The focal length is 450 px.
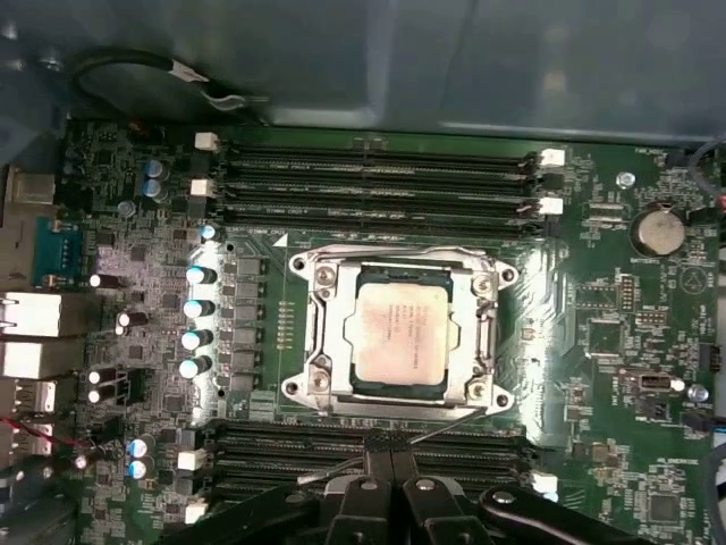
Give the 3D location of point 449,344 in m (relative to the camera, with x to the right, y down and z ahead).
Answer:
(0.039, 0.029, 0.196)

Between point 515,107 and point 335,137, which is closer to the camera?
point 515,107

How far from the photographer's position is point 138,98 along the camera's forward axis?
0.603 ft

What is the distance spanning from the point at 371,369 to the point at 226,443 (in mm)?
73

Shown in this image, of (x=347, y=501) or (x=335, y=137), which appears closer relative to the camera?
(x=347, y=501)

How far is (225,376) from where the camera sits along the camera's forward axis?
0.202m

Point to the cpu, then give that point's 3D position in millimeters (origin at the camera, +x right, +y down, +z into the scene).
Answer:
(397, 332), at (16, 24, 194)

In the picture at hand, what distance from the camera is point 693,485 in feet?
0.650

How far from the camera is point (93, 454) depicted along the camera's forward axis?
19.6 cm

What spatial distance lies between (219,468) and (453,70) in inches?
7.28

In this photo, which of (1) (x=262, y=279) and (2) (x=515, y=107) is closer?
(2) (x=515, y=107)

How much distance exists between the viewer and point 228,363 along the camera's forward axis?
0.202 meters

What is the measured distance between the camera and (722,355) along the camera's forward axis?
200 mm

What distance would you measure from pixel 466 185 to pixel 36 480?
22.9 cm

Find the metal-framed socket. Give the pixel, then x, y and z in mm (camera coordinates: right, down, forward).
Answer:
[320, 329], at (-18, 23, 198)

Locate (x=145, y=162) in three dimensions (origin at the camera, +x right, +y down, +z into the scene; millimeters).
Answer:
(-99, -53, 207)

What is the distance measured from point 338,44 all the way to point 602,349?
0.168 metres

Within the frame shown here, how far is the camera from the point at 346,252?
20.0 centimetres

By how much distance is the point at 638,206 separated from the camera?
0.203 metres
